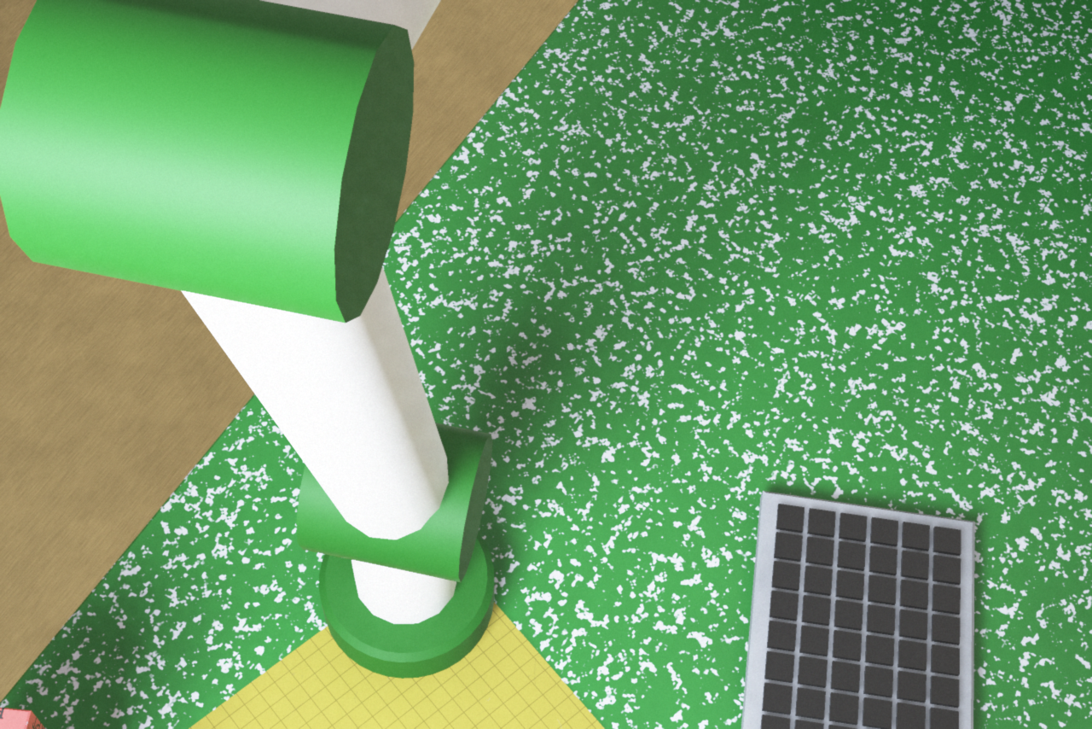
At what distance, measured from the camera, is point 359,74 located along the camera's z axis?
0.371 meters

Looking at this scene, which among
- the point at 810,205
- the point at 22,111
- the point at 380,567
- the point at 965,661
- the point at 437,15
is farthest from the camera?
the point at 437,15

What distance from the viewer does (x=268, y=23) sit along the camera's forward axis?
380 mm

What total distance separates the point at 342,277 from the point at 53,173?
72 millimetres

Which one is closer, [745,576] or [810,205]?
[745,576]

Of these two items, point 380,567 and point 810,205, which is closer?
point 380,567

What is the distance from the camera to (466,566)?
81.6 centimetres

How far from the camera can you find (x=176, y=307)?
1752 millimetres

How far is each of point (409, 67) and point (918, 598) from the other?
61.2 centimetres

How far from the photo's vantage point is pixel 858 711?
0.896 m

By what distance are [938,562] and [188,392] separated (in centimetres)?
98.2

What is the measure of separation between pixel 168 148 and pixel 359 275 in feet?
0.202

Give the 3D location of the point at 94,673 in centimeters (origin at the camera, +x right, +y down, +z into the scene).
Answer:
(-26.0, 17.8, 90.8)

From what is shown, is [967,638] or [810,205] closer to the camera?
[967,638]

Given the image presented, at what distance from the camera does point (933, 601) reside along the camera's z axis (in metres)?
0.929

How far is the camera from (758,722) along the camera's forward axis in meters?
0.891

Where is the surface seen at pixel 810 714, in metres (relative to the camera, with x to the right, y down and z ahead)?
(0.149, 0.198, 0.891)

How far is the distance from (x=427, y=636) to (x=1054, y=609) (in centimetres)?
37.7

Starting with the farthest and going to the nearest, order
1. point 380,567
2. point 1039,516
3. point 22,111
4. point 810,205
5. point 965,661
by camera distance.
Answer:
point 810,205 → point 1039,516 → point 965,661 → point 380,567 → point 22,111

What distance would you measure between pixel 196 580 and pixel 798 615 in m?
0.357

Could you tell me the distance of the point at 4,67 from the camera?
1917 millimetres

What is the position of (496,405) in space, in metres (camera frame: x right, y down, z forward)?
(-0.032, 0.026, 1.005)

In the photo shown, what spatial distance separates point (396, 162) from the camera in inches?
16.72
